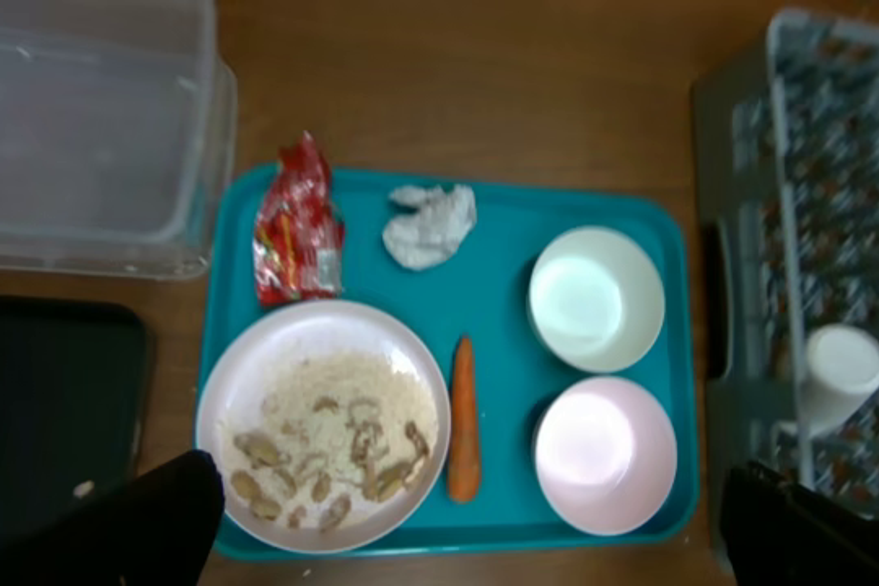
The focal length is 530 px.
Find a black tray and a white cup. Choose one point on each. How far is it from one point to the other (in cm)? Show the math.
Black tray: at (33, 406), depth ≈ 37.3 cm
White cup: at (842, 373), depth ≈ 39.6 cm
Difference in the image plane ≈ 59.3 cm
Depth difference = 39.6 - 37.3 = 2.3 cm
Straight-line distance = √(difference in the image plane² + depth difference²) = √(59.3² + 2.3²) = 59.3 cm
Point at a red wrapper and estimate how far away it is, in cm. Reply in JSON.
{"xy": [300, 223], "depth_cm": 41.4}
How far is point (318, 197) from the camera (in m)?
0.416
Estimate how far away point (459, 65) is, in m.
0.501
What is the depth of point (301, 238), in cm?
41.3
